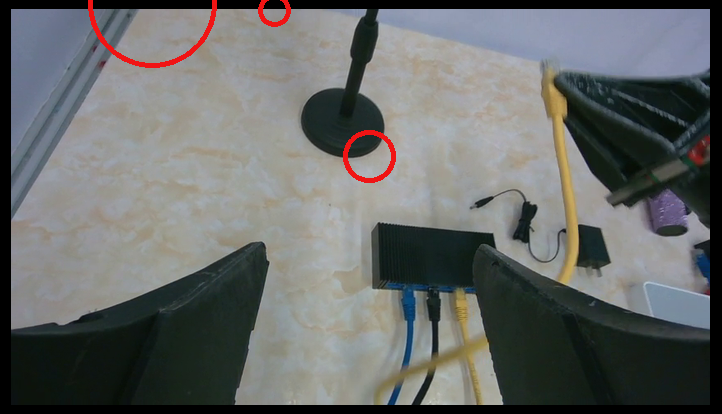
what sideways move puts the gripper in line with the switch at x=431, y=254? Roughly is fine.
Right 7 centimeters.
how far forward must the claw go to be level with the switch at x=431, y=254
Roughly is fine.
12 centimeters.
